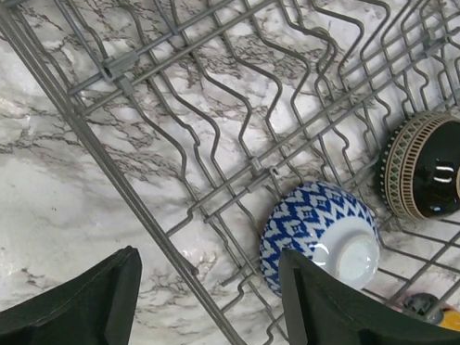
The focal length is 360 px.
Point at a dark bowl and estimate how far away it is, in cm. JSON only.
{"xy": [436, 161], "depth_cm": 32.1}
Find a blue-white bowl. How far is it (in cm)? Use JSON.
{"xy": [320, 221], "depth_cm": 28.6}
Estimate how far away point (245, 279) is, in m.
0.33
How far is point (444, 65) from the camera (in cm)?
38.4
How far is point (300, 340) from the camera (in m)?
0.11
